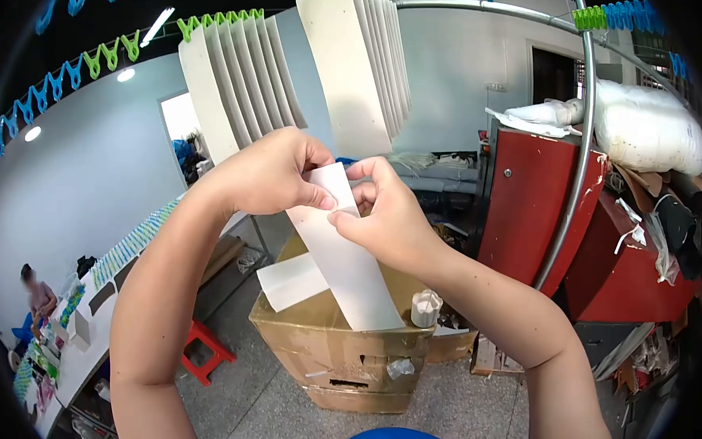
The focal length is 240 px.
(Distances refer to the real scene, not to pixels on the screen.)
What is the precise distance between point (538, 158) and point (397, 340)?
0.735 m

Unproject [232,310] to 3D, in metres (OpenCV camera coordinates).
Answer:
(-0.963, 0.735, 1.720)

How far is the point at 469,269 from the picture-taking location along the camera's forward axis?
0.218 metres

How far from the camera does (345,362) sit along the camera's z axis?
2.130 feet

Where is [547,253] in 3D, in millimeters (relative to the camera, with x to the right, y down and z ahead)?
(806, 134, 750)

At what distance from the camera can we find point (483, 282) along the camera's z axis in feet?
0.706

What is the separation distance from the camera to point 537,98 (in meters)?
2.000

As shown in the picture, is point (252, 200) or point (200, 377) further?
point (200, 377)

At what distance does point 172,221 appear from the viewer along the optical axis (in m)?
0.163

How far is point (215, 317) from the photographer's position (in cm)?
163.3

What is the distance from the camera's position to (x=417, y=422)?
0.943m

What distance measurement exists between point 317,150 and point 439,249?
0.151m

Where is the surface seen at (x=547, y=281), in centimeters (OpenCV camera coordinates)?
(84.1, 25.9, 76.1)

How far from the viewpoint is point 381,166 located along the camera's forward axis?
10.05 inches

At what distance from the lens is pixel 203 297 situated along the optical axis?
1760mm

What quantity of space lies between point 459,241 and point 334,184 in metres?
1.758

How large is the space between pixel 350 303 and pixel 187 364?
175.4 cm

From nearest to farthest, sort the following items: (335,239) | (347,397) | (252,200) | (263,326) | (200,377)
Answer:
(252,200)
(335,239)
(263,326)
(347,397)
(200,377)

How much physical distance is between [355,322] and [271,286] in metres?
0.296

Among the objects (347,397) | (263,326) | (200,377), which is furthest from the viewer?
(200,377)

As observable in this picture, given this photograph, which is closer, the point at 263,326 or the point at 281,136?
the point at 281,136

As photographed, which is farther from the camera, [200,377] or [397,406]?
[200,377]

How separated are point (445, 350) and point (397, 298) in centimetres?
91.6
